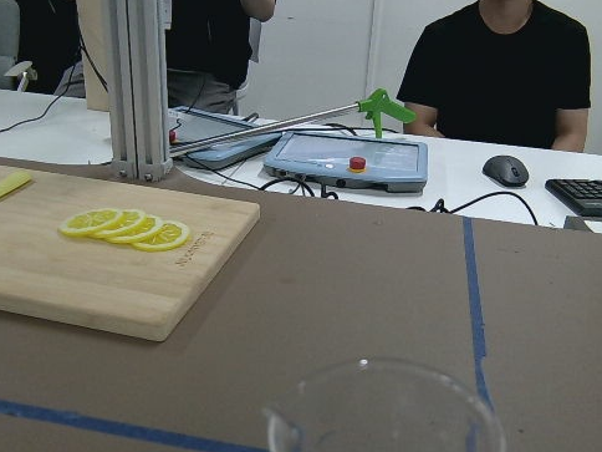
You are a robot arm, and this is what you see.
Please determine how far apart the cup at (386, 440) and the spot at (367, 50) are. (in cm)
Around 247.4 centimetres
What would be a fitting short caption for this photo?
Lemon slices on a robot workbench
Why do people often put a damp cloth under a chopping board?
It keeps the board from slipping while they cut.
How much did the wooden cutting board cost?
Can't tell from the photo
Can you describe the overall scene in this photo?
A brown-covered work surface marked with blue tape holds a wooden board with yellow citrus slices, and the rim of a clear container shows at the bottom. Behind it is a white desk with tablet-like devices, a mouse, a keyboard and a green-handled tool. People in dark tops are in the background, with their faces out of frame.
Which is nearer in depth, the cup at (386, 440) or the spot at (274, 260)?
The cup at (386, 440)
